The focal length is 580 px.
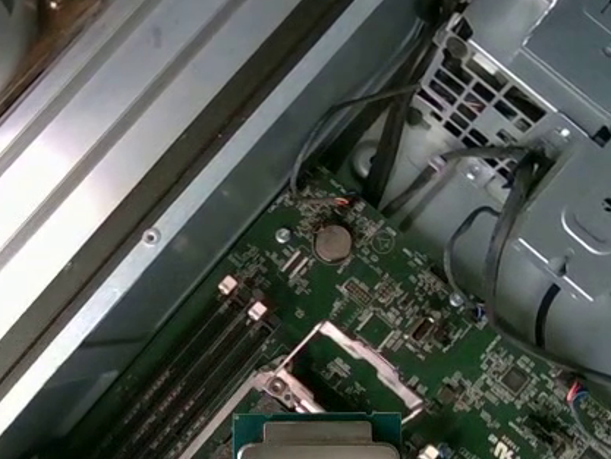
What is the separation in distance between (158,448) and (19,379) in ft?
0.510

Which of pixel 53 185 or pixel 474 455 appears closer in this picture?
pixel 474 455

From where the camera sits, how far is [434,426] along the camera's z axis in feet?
1.006

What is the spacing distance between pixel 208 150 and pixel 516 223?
139 mm

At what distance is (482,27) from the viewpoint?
0.843ft

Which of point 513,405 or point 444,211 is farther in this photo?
point 444,211

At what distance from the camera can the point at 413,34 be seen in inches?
12.96

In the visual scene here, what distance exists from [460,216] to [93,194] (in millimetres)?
216

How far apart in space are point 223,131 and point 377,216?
0.163 m

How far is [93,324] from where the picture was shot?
6.57 inches

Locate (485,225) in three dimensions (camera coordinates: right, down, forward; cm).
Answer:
(10.3, -0.2, 33.8)

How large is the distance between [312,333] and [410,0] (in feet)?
0.562

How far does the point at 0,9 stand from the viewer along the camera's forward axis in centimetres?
32.0

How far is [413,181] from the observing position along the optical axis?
34.3cm

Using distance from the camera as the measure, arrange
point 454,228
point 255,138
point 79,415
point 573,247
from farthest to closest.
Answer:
point 454,228 > point 79,415 > point 573,247 > point 255,138

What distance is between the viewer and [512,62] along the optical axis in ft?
0.835

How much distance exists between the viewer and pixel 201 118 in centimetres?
17.5

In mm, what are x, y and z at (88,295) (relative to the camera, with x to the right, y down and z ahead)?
(-64, 19, 166)

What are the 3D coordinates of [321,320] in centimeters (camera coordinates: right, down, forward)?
(0.9, 5.0, 31.4)

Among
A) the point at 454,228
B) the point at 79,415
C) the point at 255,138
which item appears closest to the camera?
the point at 255,138

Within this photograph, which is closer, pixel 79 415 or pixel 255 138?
pixel 255 138

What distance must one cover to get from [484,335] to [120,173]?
0.227 metres

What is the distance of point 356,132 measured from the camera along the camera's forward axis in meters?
0.346
